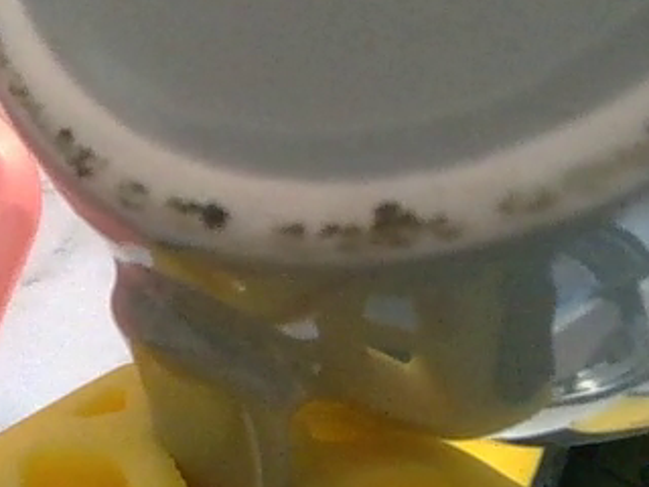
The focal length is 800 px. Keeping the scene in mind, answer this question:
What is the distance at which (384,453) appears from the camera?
7.7cm

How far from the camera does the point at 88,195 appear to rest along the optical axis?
0.064m

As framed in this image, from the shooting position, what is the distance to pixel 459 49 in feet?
0.196

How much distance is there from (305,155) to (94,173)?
0.017 meters

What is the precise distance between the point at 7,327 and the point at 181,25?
28.9cm

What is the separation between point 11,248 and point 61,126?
0.908ft

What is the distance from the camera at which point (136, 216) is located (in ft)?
0.202

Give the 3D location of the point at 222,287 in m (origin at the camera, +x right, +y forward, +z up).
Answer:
(-0.008, 0.064, -0.003)

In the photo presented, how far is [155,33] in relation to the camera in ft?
0.211

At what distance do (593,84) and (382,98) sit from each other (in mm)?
15

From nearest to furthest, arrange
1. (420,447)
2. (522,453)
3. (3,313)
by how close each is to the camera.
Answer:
1. (420,447)
2. (522,453)
3. (3,313)

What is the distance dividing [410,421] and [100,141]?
0.039 meters

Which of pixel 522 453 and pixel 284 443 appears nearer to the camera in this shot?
pixel 284 443

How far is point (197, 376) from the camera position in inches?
2.75

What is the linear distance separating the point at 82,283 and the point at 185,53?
32.3 cm

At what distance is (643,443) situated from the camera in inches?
9.97

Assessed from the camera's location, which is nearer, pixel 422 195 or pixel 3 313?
pixel 422 195

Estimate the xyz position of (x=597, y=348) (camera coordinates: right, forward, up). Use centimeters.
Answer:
(2.3, 7.3, -0.9)

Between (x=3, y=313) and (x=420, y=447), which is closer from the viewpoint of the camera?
(x=420, y=447)

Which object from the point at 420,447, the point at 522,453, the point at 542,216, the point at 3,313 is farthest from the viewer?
the point at 3,313

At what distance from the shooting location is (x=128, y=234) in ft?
0.209

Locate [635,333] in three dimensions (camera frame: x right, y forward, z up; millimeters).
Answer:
(26, 72, -8)

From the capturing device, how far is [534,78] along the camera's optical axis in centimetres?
5.8
